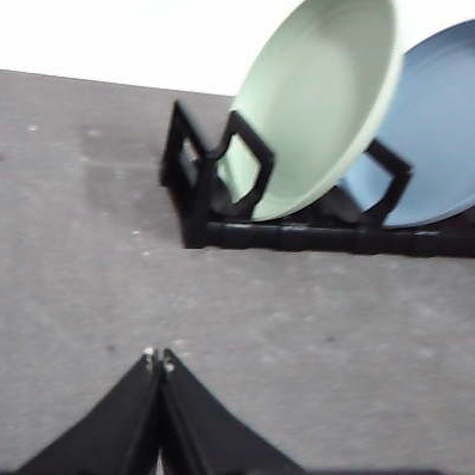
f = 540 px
### For the next grasp on the green plate @ (315, 95), shift left or shift right?
Right, I think.

### What's the approach-axis offset to the green plate @ (315, 95) from the fingertips in metres?
0.358 metres more.

